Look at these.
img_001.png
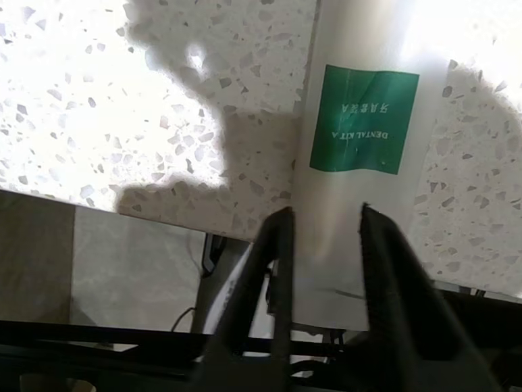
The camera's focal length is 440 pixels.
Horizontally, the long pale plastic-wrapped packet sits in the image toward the right.
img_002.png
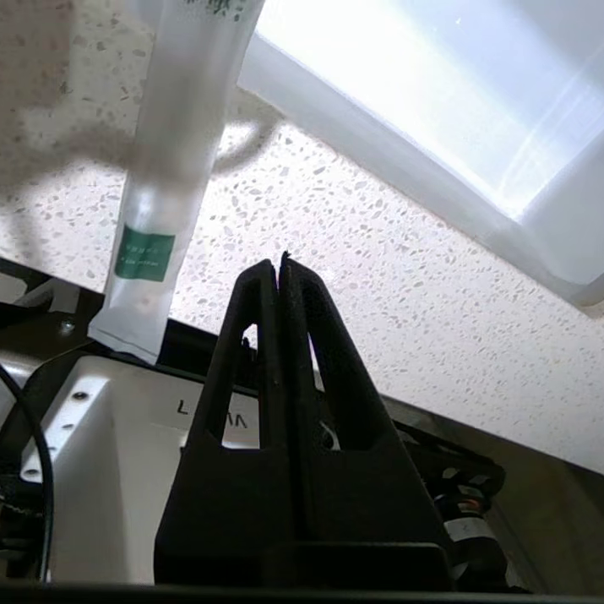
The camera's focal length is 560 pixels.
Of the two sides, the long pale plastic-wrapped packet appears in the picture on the left.
